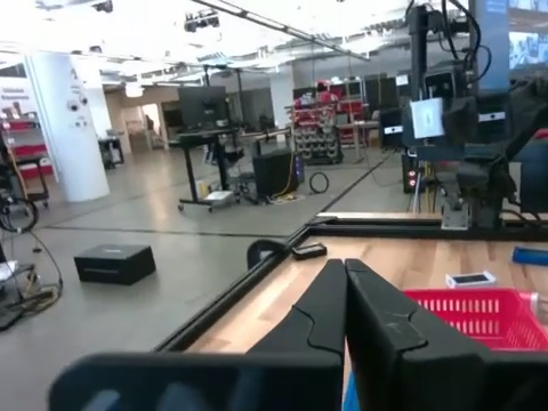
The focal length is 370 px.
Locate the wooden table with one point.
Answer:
(273, 299)

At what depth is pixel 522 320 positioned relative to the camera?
351 mm

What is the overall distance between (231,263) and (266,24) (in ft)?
11.40

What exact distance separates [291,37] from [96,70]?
2.79m

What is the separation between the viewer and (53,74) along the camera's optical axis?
4923 mm

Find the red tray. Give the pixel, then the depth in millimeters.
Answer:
(469, 314), 396 millimeters

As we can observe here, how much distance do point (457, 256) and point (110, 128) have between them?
5906 millimetres

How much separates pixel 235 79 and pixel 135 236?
9.086 ft

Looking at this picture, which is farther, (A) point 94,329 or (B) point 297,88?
(B) point 297,88

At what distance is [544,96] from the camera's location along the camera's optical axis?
681 mm

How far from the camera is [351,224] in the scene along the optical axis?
82.8 centimetres

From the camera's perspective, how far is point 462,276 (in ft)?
1.68

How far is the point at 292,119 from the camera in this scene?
517.7 cm

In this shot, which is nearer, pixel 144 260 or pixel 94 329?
pixel 94 329

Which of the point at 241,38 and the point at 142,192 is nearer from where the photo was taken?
the point at 241,38

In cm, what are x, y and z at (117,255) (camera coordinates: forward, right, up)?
(292.0, -117.9, -37.7)

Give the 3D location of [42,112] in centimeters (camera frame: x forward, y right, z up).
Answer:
(497.6, -291.2, 118.0)

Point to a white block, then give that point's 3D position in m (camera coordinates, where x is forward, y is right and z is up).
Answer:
(470, 277), at (0.504, 0.284, -0.104)

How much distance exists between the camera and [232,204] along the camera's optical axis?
4561 millimetres

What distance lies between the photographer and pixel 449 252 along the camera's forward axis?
2.062 feet
